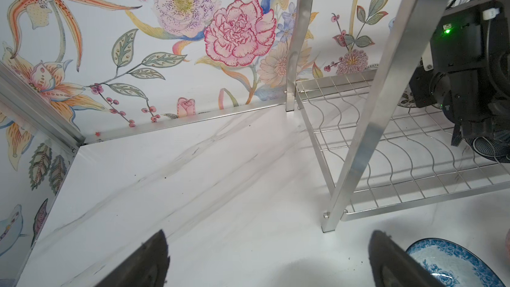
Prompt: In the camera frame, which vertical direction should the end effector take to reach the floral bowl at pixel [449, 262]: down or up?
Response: down

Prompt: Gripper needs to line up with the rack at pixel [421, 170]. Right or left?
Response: right

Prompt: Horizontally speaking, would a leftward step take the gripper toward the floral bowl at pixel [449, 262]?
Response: no

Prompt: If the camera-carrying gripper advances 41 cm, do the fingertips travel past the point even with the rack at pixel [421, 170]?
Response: yes

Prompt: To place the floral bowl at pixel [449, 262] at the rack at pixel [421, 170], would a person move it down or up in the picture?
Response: up

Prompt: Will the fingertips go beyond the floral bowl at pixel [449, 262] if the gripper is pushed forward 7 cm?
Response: no

